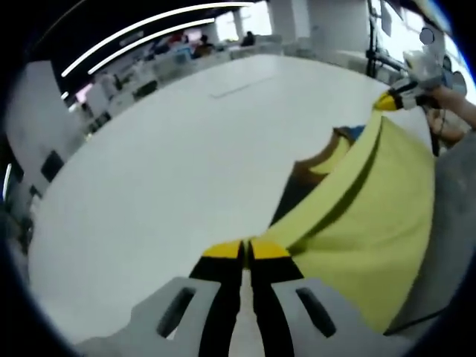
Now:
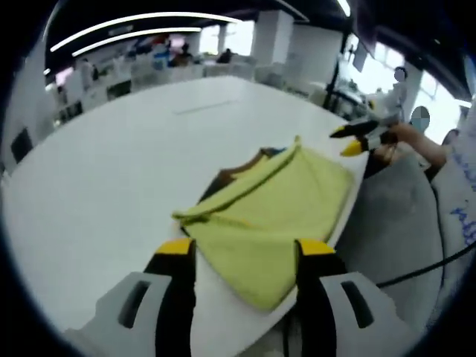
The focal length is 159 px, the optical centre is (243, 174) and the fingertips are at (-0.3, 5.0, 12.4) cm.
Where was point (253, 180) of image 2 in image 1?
[351, 174]
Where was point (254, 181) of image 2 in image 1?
[353, 176]
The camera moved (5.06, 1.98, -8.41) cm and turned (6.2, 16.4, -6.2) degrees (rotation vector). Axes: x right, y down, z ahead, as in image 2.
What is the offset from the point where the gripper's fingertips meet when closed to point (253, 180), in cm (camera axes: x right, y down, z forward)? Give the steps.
Same point in image 1: (351, 174)
Lens distortion: too large to triangulate
Depth by eye: about 28.8 cm
Right of the camera = (x - centre x) * depth / focal length = (253 - 243) * 28.8 / 159 = 1.8 cm
Down from the camera = (y - centre y) * depth / focal length = (180 - 174) * 28.8 / 159 = 1.1 cm
From the fingertips = (right, down, depth) - fingertips = (1.8, 1.1, 28.8) - (-0.3, 5.0, 12.4) = (2.1, -3.9, 16.4) cm
Between the fingers? no
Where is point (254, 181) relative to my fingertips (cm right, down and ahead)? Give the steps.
Same point in image 1: (353, 176)
Lens distortion: too large to triangulate
Depth by eye: about 28.4 cm
Right of the camera = (x - centre x) * depth / focal length = (254 - 243) * 28.4 / 159 = 2.0 cm
Down from the camera = (y - centre y) * depth / focal length = (181 - 174) * 28.4 / 159 = 1.3 cm
From the fingertips = (right, down, depth) - fingertips = (2.0, 1.3, 28.4) - (-0.3, 5.0, 12.4) = (2.3, -3.7, 16.0) cm
Between the fingers? no
